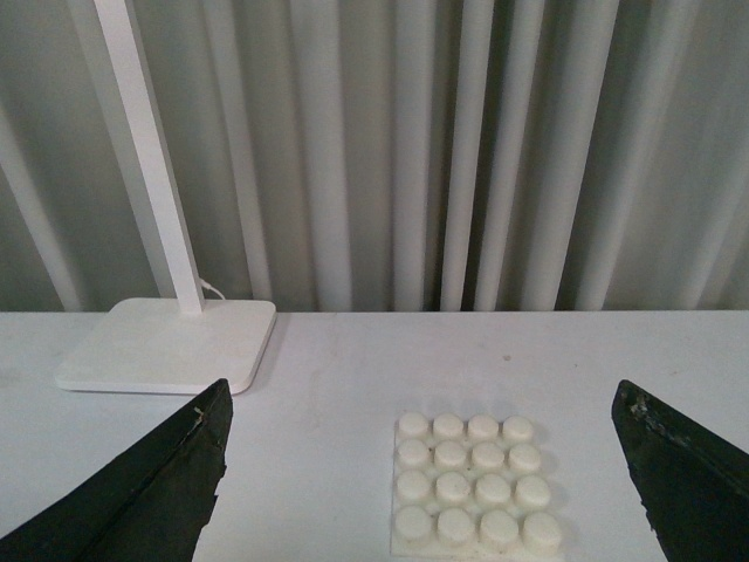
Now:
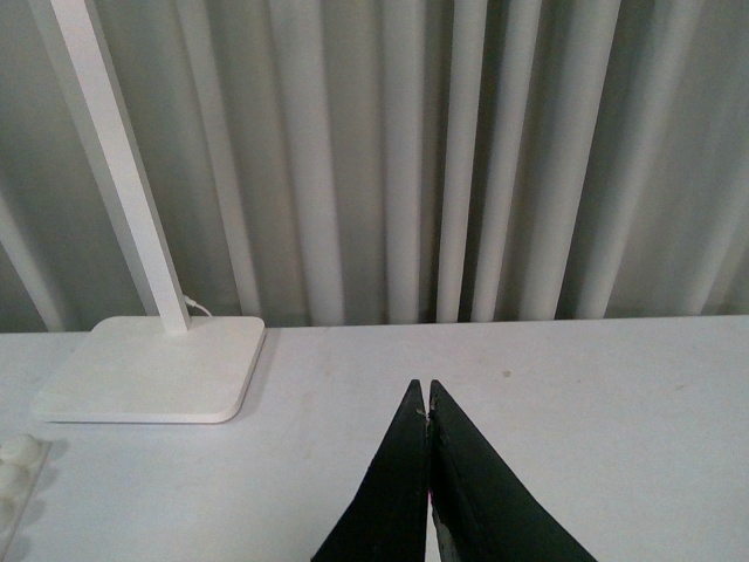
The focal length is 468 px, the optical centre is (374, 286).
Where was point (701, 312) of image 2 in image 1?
[696, 306]
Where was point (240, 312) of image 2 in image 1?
[252, 296]
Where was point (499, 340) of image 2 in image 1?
[500, 328]
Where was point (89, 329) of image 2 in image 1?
[107, 309]
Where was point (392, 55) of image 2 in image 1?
[404, 53]
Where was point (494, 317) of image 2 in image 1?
[496, 307]
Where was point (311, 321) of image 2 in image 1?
[320, 307]
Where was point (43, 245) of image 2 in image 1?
[67, 229]
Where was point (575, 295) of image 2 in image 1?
[573, 288]
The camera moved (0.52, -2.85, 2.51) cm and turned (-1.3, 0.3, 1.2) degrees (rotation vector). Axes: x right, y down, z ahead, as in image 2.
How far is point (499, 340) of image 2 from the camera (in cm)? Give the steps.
Same point in image 1: (500, 328)
Lens distortion: small
Corrected for the turn = (500, 328) rotated by (1.3, -0.3, -1.2) degrees = (498, 315)
Shift in y = 315 - 340 = -25 px
Pixels from centre = 315 - 286 = 29 px
Depth = (focal length * move down - pixels from centre * move ahead) / shift = (468 * (-2.85) - 29 * 2.51) / (-25) = (-1333.8 - 72.79) / (-25) = -1406.59 / (-25) = 56.3 cm
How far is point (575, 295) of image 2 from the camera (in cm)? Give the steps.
Same point in image 1: (573, 288)
Lens distortion: small
Corrected for the turn = (573, 288) rotated by (1.3, -0.3, -1.2) degrees = (570, 273)
Shift in y = 273 - 295 = -22 px
Pixels from centre = 273 - 286 = -13 px
Depth = (focal length * move down - pixels from centre * move ahead) / shift = (468 * (-2.85) - (-13) * 2.51) / (-22) = (-1333.8 - (-32.63)) / (-22) = -1301.17 / (-22) = 59.1 cm
